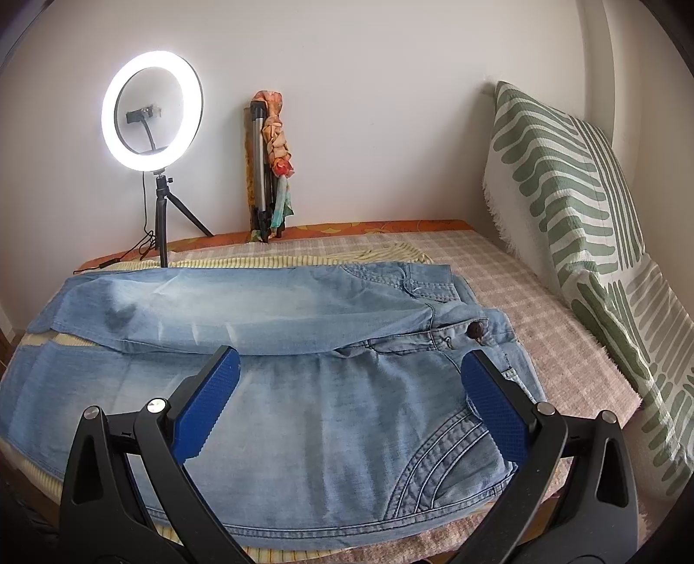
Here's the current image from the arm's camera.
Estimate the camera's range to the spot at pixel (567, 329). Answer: The depth is 12.9in.
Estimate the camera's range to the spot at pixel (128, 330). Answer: The depth is 11.2in.
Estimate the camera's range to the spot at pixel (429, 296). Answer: The depth is 14.8in.
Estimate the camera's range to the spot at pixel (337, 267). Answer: The depth is 17.2in.
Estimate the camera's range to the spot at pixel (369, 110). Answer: The depth is 20.4in.
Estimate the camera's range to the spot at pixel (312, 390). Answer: The depth is 10.3in.
